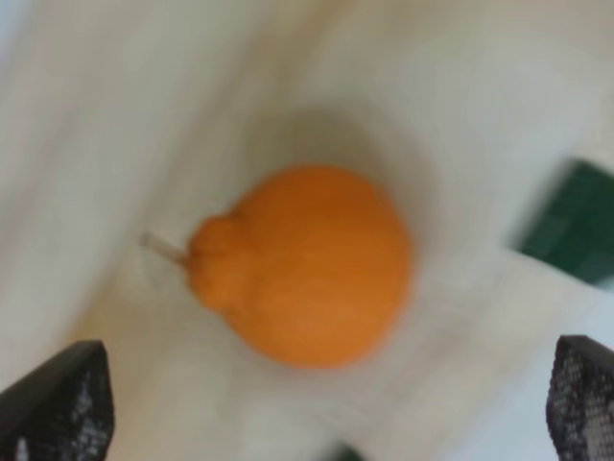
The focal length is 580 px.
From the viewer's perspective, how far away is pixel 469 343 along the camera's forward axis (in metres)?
0.240

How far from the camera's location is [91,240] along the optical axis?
0.296m

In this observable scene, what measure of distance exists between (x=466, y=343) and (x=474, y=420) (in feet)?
0.102

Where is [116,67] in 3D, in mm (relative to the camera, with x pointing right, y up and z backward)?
(-95, 81, -290)

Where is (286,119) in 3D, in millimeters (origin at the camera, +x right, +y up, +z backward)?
(-10, 51, -264)

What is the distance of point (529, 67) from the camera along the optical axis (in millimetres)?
231

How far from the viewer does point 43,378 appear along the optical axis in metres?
0.101

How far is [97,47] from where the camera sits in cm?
29.3

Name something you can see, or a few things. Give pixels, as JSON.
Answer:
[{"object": "orange", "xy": [308, 264]}]

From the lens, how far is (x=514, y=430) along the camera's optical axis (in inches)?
9.24

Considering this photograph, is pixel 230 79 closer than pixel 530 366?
No

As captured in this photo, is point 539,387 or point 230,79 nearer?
point 539,387

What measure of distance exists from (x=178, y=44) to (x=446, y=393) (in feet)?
0.655

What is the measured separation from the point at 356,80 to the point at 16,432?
0.655 feet

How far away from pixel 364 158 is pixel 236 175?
6.1 cm

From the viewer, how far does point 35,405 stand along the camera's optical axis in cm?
9.6

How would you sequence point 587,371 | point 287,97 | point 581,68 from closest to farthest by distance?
point 587,371
point 581,68
point 287,97

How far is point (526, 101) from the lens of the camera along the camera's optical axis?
9.09 inches
